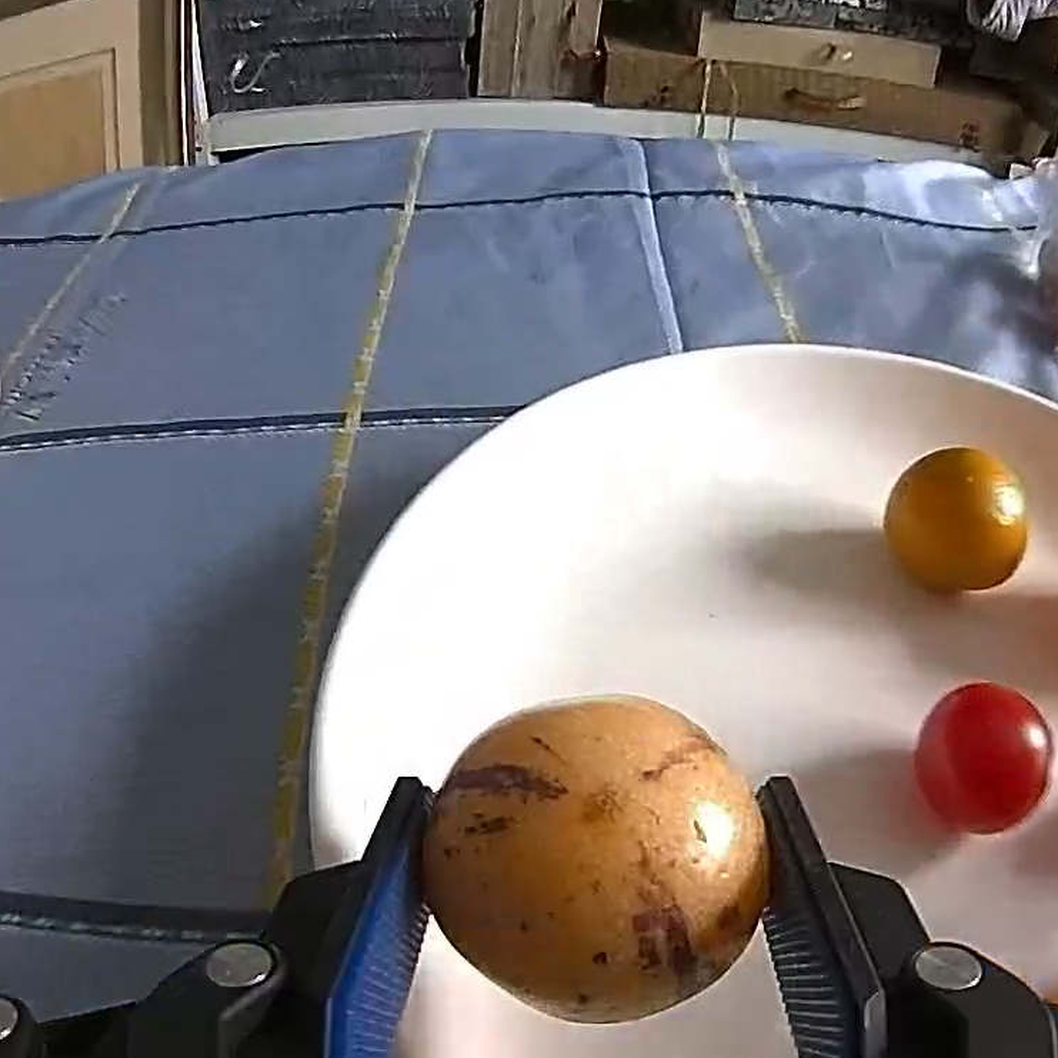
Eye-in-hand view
Going by the picture alone, is the white oval plate near <667, 529> up or down from the tan speckled round fruit near <596, 844>? One word. up
The white oval plate near <667, 529> is fixed in place. Closer to the camera or farther from it: which way does the tan speckled round fruit near <596, 844> have to go to reach it? farther
if the fingers only open to 10 centimeters, is the tan speckled round fruit near <596, 844> too wide for them? No.
